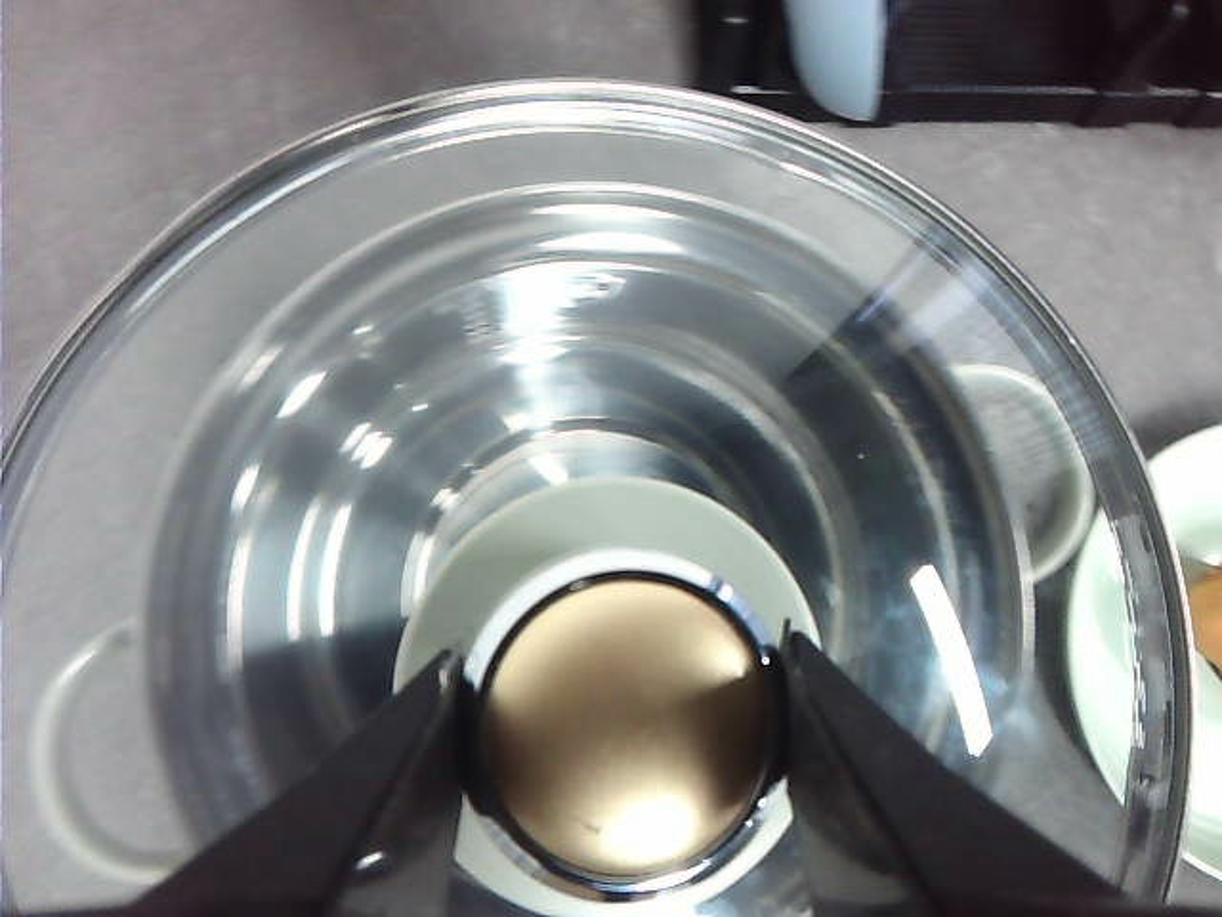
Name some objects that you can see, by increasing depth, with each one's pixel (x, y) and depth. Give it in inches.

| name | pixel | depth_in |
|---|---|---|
| brown food item | [625, 726] | 4.5 |
| white plate | [535, 532] | 5.6 |
| black dish rack | [1081, 62] | 16.2 |

